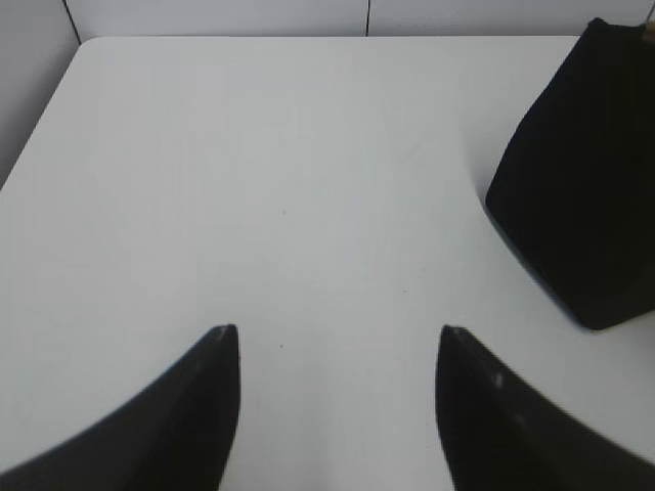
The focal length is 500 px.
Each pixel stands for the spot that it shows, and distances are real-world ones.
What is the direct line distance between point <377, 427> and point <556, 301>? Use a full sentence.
The real-world distance between point <377, 427> and point <556, 301> is approximately 166 mm.
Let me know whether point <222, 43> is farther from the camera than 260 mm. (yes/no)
yes
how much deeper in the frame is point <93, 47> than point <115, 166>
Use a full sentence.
Point <93, 47> sits deeper in the scene than point <115, 166>, by 160 mm.
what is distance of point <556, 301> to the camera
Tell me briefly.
The camera is separated from point <556, 301> by 370 mm.
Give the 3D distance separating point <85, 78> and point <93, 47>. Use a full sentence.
In the real scene, point <85, 78> and point <93, 47> are separated by 75 mm, point to point.
